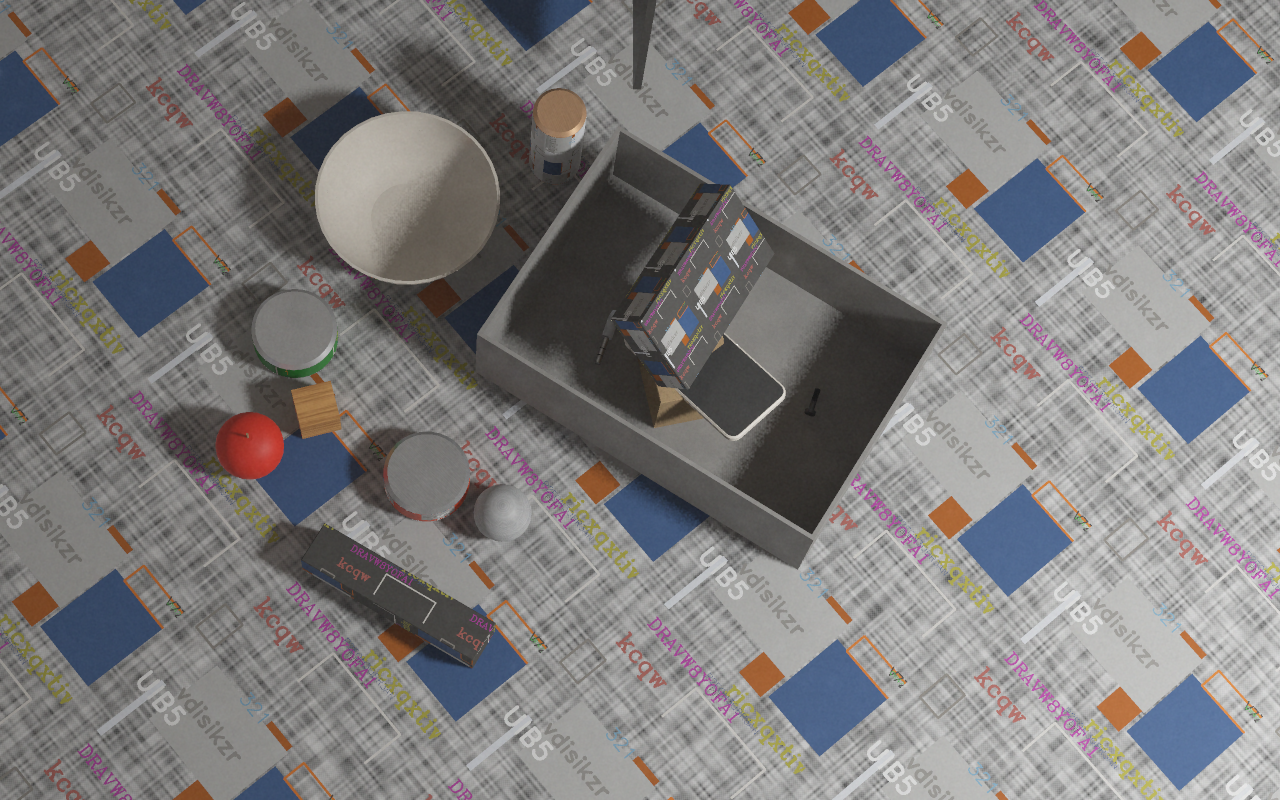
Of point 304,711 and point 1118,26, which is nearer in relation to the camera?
point 304,711

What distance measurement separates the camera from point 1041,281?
2854 millimetres

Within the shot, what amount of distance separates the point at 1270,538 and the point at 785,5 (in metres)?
0.750

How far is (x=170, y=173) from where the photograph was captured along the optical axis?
9.257ft

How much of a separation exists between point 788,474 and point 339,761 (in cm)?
52.8

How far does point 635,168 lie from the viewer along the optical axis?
9.195 feet

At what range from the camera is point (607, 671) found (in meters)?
2.702

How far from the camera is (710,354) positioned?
2.673 metres

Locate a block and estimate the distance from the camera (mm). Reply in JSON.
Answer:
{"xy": [316, 409], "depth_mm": 2718}

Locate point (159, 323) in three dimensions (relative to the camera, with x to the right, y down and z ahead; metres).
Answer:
(-0.482, -0.077, 2.774)

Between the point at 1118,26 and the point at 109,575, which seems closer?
the point at 109,575

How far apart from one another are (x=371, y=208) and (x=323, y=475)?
0.935 feet

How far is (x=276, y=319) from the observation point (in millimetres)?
2747

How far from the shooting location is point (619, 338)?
2800 mm

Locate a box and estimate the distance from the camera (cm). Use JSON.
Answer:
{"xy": [693, 286], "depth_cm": 264.6}

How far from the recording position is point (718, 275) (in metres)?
2.672

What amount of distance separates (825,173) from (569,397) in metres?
0.401

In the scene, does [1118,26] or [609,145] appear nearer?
[609,145]

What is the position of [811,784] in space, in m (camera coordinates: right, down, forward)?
(0.167, 0.374, 2.684)
